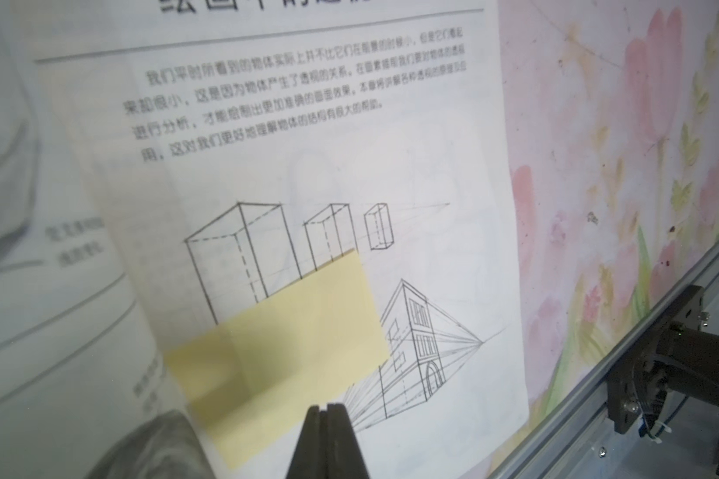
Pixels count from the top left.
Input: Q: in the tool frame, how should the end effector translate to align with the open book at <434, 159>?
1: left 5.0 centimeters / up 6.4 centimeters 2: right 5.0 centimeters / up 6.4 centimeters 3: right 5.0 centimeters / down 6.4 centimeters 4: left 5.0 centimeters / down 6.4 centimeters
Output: 2
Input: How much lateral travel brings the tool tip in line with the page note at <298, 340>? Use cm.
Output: left 1.2 centimeters
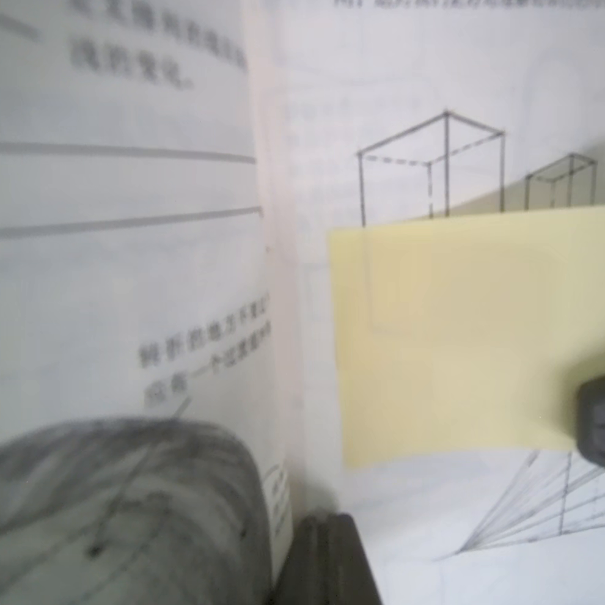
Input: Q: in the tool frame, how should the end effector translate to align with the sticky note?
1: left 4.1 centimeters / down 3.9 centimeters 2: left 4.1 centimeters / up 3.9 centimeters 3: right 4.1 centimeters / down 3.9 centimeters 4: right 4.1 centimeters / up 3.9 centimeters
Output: 4
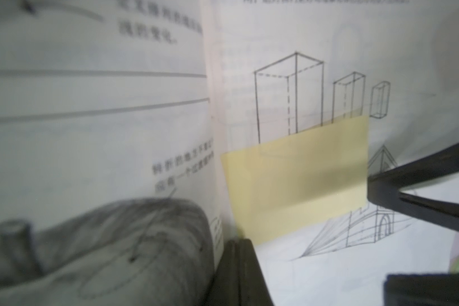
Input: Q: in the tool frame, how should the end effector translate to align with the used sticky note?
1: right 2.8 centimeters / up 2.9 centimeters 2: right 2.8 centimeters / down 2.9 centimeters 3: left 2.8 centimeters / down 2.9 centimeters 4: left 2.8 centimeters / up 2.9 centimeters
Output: 1
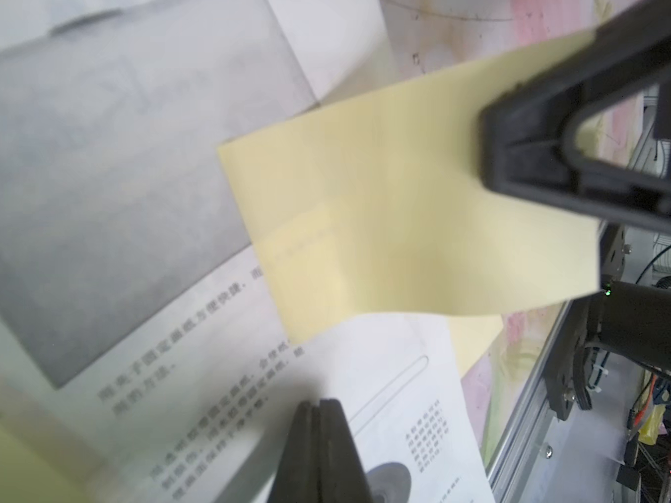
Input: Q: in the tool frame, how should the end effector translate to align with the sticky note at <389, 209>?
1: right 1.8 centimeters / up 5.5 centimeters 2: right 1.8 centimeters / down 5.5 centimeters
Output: 1
